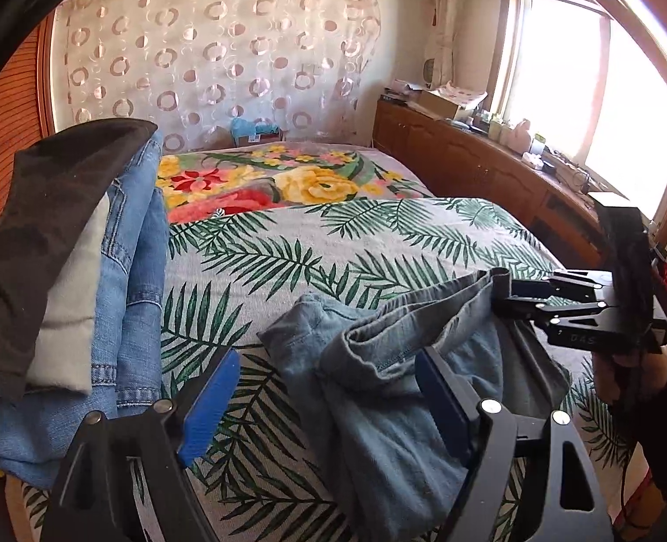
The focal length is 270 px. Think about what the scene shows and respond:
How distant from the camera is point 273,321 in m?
0.189

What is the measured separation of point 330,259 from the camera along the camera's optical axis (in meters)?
0.246

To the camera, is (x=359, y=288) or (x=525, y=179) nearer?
(x=359, y=288)

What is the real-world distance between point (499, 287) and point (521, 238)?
222mm

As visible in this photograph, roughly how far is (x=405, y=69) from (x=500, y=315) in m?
2.308

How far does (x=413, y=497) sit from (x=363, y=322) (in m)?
0.101

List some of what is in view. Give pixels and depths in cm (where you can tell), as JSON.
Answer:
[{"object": "bed", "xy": [377, 251], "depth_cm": 26.3}, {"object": "dark garment", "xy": [39, 234]}, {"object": "grey-blue pants", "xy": [377, 409], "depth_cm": 12.9}]

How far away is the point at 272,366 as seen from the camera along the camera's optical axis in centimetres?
16.4

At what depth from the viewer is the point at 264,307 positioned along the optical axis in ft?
0.646

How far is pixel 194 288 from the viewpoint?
0.199 meters

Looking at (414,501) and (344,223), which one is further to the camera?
(344,223)

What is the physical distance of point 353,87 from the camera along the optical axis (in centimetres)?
168.4

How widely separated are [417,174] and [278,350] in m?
1.827

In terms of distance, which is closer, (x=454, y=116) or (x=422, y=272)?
(x=422, y=272)

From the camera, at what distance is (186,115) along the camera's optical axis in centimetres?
138.5

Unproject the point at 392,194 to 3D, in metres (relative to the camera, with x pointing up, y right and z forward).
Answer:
(0.286, 0.221, 0.973)

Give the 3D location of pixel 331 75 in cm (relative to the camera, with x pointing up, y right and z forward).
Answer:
(139.6, -0.7, 157.2)

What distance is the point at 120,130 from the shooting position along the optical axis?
0.451 ft
